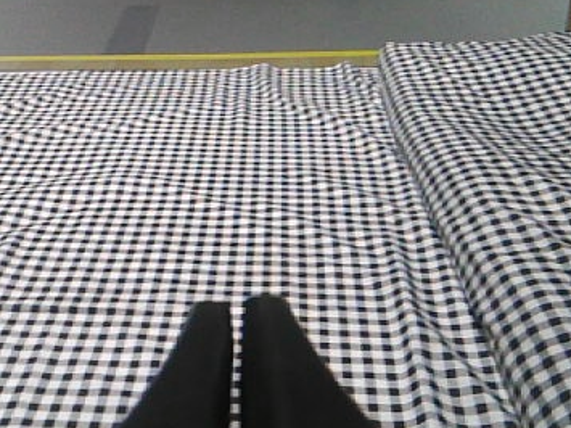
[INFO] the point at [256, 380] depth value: 10 centimetres
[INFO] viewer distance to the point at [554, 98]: 116 centimetres
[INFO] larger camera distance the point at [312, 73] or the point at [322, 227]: the point at [312, 73]
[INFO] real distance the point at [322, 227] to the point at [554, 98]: 42 centimetres
